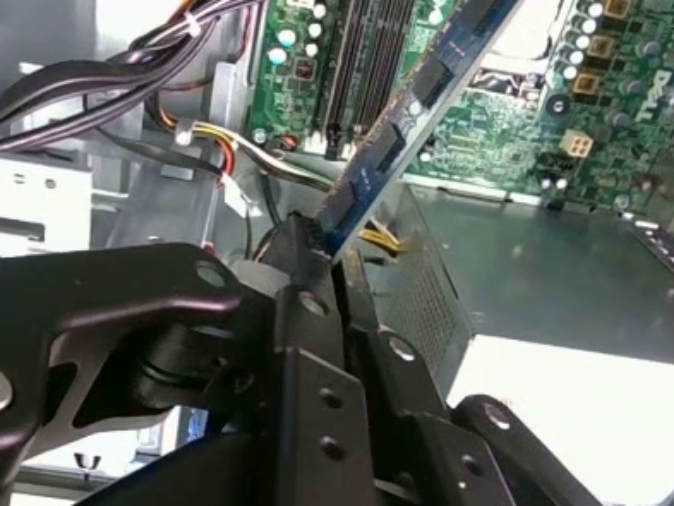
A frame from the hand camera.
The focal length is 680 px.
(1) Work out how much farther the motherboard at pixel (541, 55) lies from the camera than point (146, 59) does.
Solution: 6.9 cm
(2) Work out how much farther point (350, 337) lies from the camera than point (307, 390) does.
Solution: 3.3 cm
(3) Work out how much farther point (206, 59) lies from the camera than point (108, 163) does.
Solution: 6.2 cm
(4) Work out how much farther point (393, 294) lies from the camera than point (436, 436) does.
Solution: 28.3 cm
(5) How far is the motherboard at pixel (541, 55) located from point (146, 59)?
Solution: 19.1 cm
